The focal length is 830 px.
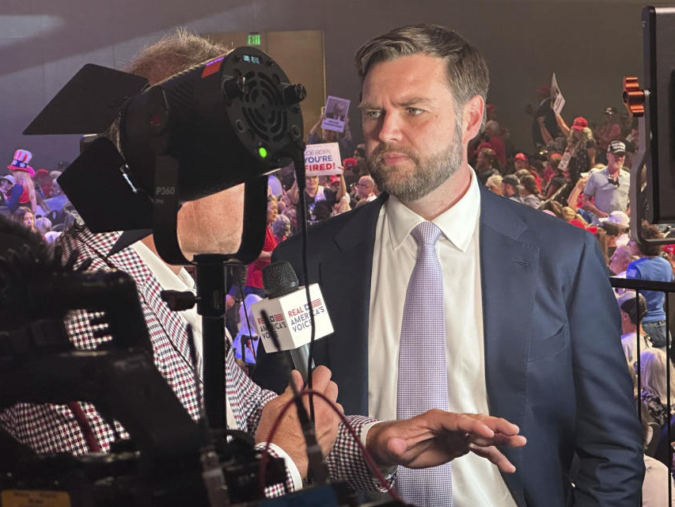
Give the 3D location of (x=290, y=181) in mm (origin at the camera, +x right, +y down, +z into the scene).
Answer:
(-538, -825, 9607)

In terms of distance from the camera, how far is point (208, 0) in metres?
12.0

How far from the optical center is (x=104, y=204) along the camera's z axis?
114 centimetres

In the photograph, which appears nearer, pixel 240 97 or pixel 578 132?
pixel 240 97

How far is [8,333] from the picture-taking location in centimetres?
67

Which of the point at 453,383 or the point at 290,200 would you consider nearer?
the point at 453,383

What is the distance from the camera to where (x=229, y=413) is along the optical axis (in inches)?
58.1

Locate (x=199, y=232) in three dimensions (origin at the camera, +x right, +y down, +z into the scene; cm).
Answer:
(-24, -4, 146)

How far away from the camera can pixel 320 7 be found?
12.1 metres

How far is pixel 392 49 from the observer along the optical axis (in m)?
2.32

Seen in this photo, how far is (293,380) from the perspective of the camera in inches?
27.4

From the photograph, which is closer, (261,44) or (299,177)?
(299,177)

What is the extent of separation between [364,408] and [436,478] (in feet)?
0.84

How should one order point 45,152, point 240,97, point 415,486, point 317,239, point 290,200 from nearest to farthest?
point 240,97 < point 415,486 < point 317,239 < point 290,200 < point 45,152

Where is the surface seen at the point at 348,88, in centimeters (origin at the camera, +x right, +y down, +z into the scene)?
(16, -240, 1212)

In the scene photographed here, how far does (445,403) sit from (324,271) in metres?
0.51

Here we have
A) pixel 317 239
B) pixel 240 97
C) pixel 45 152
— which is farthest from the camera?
pixel 45 152

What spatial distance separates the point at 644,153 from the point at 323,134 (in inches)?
352

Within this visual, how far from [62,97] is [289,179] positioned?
336 inches

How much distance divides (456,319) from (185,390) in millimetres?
1048

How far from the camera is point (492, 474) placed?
2068mm

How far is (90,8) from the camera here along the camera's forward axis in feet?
39.5

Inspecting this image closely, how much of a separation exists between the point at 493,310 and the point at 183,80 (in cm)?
131
